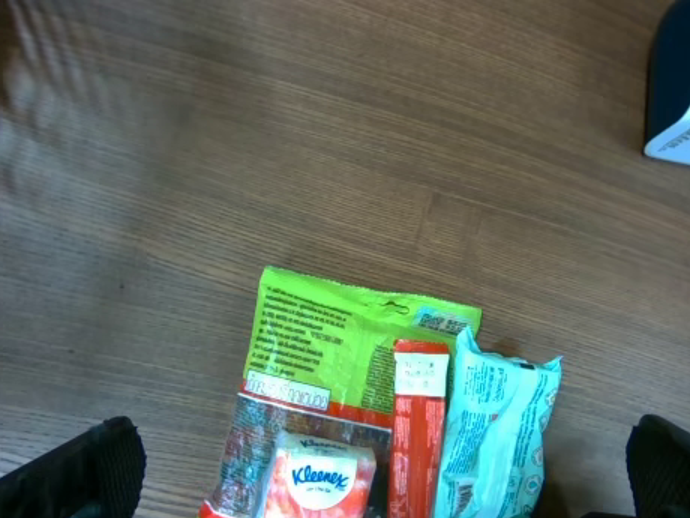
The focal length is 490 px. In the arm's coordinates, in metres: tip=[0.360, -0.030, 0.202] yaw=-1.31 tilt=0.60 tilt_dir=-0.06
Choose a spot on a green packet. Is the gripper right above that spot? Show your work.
Green packet: at (329, 323)
Where the gripper would land: (314, 365)
Offset right in the image ≈ 0.007 m
Offset up in the image ≈ 0.024 m
Image right, in the arm's axes = (cos(yaw), sin(yaw)) = (cos(-1.31), sin(-1.31)) = (0.258, -0.966)
Image up, in the arm's axes = (-sin(yaw), cos(yaw)) = (0.966, 0.258)
Move = offset right · image right + offset up · image up = 0.007 · (0.258, -0.966) + 0.024 · (0.966, 0.258) = (0.025, -0.001) m
Target = tip + move = (0.360, -0.030) + (0.025, -0.001) = (0.385, -0.031) m
Length of the move = √(0.025² + (-0.001)²) = 0.025 m
Lined up (within 0.02 m)? 0.025 ≥ 0.02, so no
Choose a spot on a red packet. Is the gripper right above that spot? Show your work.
Red packet: at (422, 358)
Where the gripper would land: (314, 365)
Offset right in the image ≈ 0.062 m
Offset up in the image ≈ 0.004 m
Image right, in the arm's axes = (cos(yaw), sin(yaw)) = (cos(-1.31), sin(-1.31)) = (0.258, -0.966)
Image up, in the arm's axes = (-sin(yaw), cos(yaw)) = (0.966, 0.258)
Move = offset right · image right + offset up · image up = 0.062 · (0.258, -0.966) + 0.004 · (0.966, 0.258) = (0.020, -0.059) m
Target = tip + move = (0.360, -0.030) + (0.020, -0.059) = (0.380, -0.089) m
Length of the move = √(0.020² + (-0.059)²) = 0.062 m
Lined up (within 0.02 m)? 0.062 ≥ 0.02, so no
